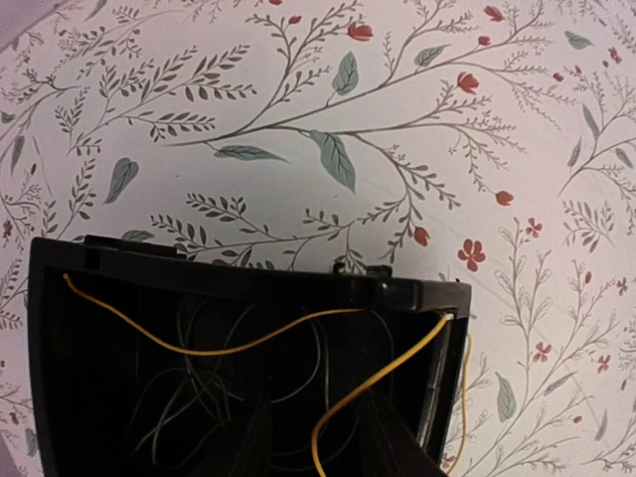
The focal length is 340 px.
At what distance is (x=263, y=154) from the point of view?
18.0cm

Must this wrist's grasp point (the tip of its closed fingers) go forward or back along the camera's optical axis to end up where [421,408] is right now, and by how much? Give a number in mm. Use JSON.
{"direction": "forward", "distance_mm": 30}

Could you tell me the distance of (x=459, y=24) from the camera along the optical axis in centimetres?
18.5

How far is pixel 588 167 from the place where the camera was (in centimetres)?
17.3

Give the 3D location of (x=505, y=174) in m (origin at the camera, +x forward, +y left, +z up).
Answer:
(0.175, -0.111, 0.035)

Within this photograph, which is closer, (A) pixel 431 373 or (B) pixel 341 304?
(B) pixel 341 304

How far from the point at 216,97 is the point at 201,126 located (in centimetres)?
2.0

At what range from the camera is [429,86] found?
0.181 metres

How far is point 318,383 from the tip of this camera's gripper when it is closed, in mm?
75

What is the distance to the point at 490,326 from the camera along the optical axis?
167 mm

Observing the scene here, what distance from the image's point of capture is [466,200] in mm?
174

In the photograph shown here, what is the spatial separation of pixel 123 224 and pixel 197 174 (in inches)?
2.16

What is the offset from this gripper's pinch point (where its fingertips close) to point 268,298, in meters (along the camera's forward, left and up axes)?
(0.001, 0.013, 0.033)

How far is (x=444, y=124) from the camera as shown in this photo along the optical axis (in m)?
0.179

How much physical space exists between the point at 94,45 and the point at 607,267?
401 mm

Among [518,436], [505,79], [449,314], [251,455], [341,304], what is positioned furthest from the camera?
[505,79]

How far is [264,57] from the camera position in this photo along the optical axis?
186 millimetres

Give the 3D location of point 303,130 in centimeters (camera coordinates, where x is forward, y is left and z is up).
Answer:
(18.1, 0.6, 5.7)

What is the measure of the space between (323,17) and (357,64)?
0.043 meters

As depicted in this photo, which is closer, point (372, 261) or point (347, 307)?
point (347, 307)

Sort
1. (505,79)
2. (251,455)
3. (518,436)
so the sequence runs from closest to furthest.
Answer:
(251,455) < (518,436) < (505,79)

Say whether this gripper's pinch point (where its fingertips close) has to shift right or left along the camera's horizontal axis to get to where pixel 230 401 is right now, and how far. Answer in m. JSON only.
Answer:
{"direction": "left", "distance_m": 0.046}

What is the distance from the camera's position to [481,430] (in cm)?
16.1

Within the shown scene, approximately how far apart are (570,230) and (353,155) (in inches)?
5.71

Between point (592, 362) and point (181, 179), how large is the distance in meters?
0.286

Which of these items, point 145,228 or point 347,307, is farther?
point 145,228

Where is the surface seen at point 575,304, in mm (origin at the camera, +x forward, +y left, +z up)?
(166, -164, -44)
